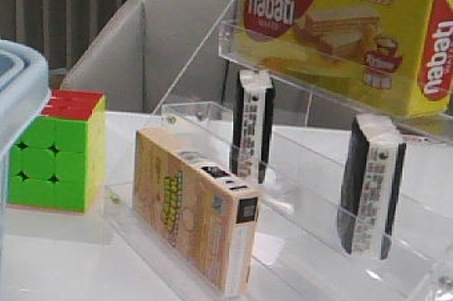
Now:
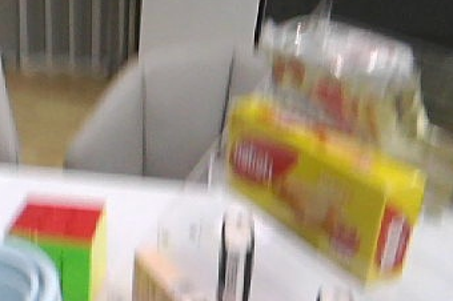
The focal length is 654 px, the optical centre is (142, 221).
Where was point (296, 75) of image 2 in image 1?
out of view
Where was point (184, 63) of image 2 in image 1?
out of view
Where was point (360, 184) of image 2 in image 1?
out of view
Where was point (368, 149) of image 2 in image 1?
out of view
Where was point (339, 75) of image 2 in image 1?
out of view
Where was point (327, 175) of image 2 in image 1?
out of view
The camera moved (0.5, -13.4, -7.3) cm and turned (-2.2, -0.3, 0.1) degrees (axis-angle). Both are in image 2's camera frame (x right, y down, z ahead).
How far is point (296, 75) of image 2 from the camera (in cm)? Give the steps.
In image 1: out of view, so can't triangulate
Depth ≈ 55.3 cm
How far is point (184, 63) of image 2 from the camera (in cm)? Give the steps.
In image 1: out of view, so can't triangulate
Depth ≈ 110.5 cm
